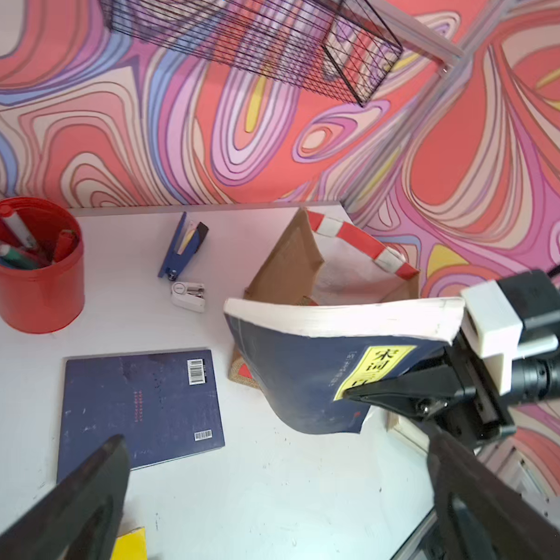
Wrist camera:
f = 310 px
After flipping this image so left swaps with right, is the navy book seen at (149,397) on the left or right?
Right.

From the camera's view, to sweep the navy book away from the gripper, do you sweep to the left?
Yes.

